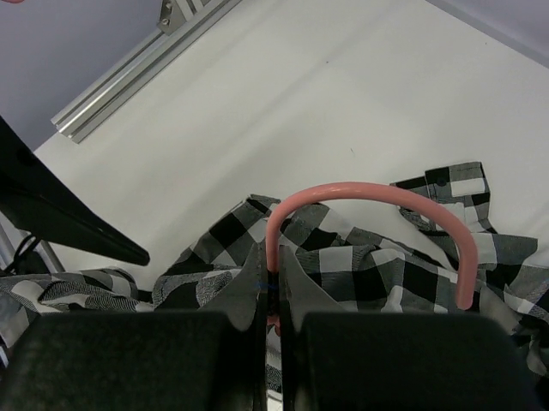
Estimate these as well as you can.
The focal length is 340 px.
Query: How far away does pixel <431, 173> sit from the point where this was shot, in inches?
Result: 17.4 inches
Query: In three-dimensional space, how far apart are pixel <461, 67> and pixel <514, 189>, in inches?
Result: 7.8 inches
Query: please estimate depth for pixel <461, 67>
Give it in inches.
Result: 19.3 inches
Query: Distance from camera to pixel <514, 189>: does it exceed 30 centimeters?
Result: yes
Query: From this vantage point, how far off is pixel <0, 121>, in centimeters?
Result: 14.0 centimeters
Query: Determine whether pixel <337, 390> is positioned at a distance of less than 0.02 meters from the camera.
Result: no
